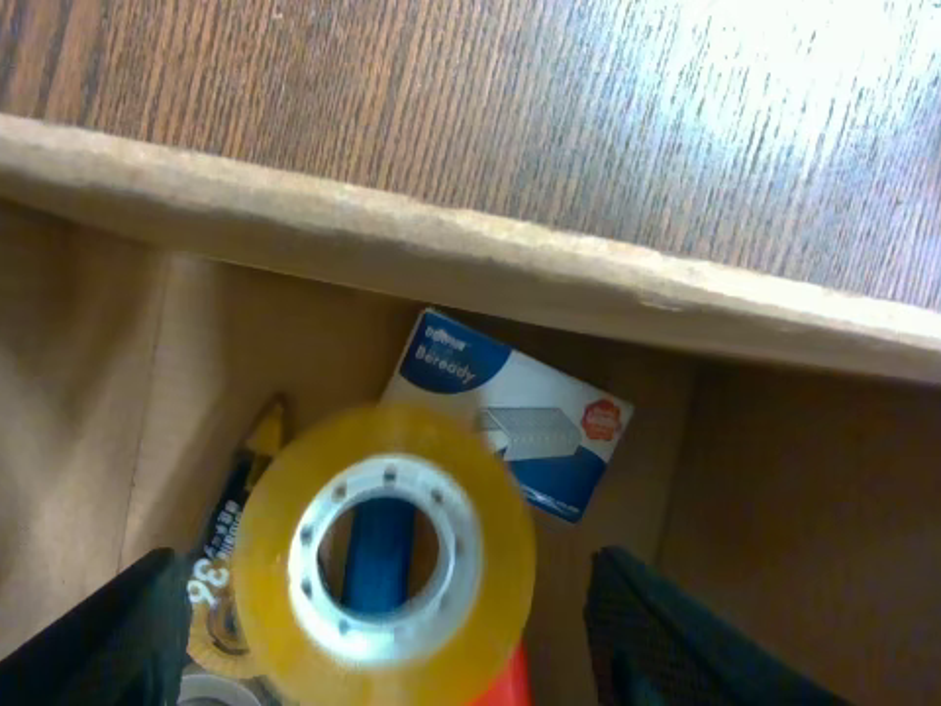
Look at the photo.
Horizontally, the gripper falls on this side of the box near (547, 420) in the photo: left
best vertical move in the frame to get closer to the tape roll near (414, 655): down
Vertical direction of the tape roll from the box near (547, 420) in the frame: down
